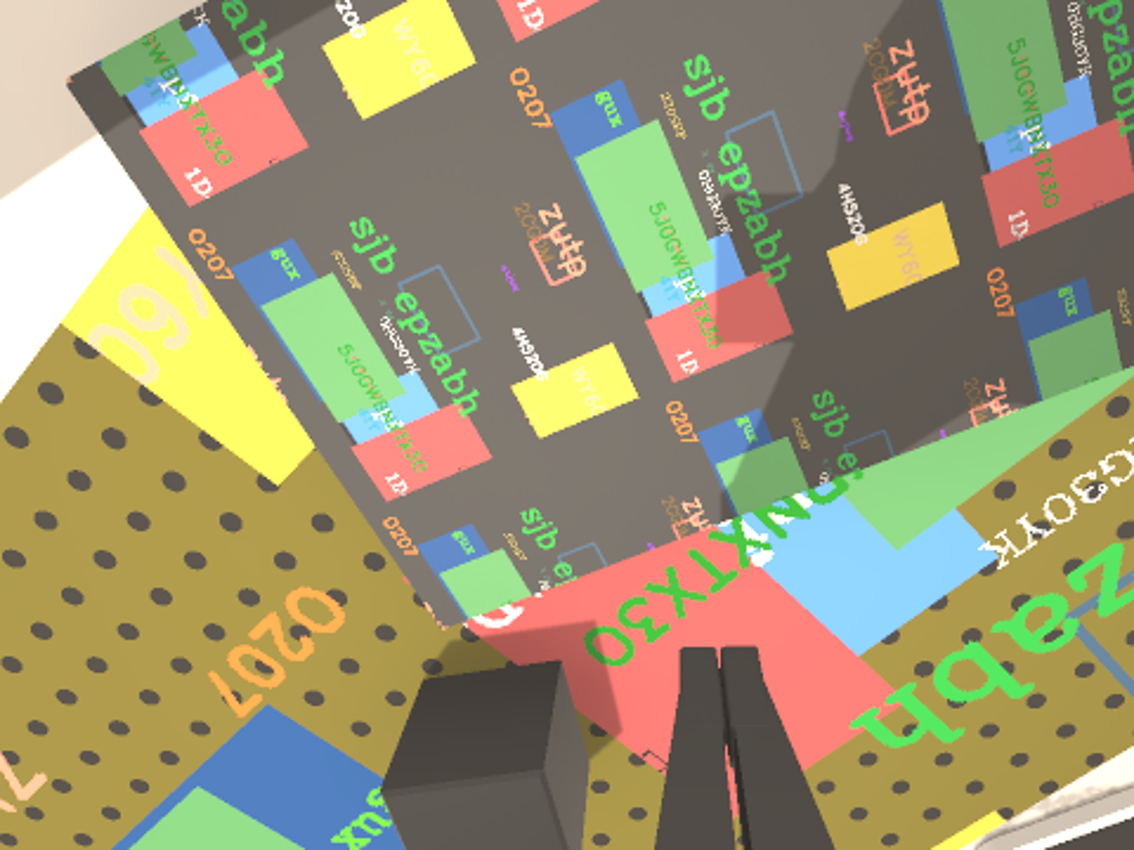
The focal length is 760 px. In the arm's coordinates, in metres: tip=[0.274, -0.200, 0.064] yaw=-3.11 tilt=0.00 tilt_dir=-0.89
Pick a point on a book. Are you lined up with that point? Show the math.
Book: pixel (679, 239)
Spot straight below the gripper: (702, 530)
Gap right in the image ≈ -0.006 m
Gap up in the image ≈ 0.070 m
Image right, in the arm's axes = (cos(yaw), sin(yaw)) = (cos(-3.11), sin(-3.11)) = (-1.000, -0.032)
Image up, in the arm's axes = (-sin(yaw), cos(yaw)) = (0.032, -1.000)
Move = gap right × image right + gap up × image up = -0.006 × (-1.000, -0.032) + 0.070 × (0.032, -1.000) = (0.008, -0.070) m
Target = tip + move = (0.274, -0.200) + (0.008, -0.070) = (0.282, -0.270) m
Length of the move = √(0.008² + (-0.070)²) = 0.070 m
Lined up (within 0.02 m)? 0.070 ≥ 0.02, so no
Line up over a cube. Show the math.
Cube: pixel (490, 763)
Spot straight below the gripper: (702, 530)
Gap right in the image ≈ -0.048 m
Gap up in the image ≈ -0.038 m
Image right, in the arm's axes = (cos(yaw), sin(yaw)) = (cos(-3.11), sin(-3.11)) = (-1.000, -0.032)
Image up, in the arm's axes = (-sin(yaw), cos(yaw)) = (0.032, -1.000)
Move = gap right × image right + gap up × image up = -0.048 × (-1.000, -0.032) + (-0.038) × (0.032, -1.000) = (0.047, 0.040) m
Target = tip + move = (0.274, -0.200) + (0.047, 0.040) = (0.321, -0.160) m
Length of the move = √(0.047² + 0.040²) = 0.062 m
Lined up to begin with (within 0.02 m)? 0.062 ≥ 0.02, so no
